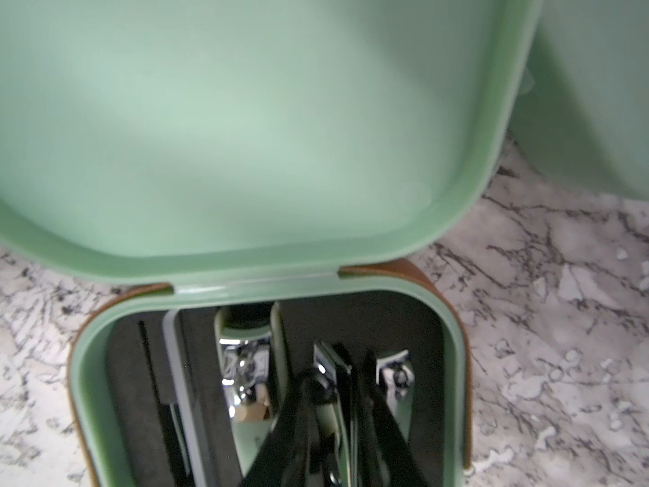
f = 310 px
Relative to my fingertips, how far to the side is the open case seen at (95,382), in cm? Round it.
left: 7 centimeters
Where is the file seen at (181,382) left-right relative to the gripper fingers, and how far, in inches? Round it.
left: 2 inches
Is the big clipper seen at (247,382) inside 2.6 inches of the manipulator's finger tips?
yes
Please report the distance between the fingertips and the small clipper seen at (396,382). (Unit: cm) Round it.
around 2 centimeters
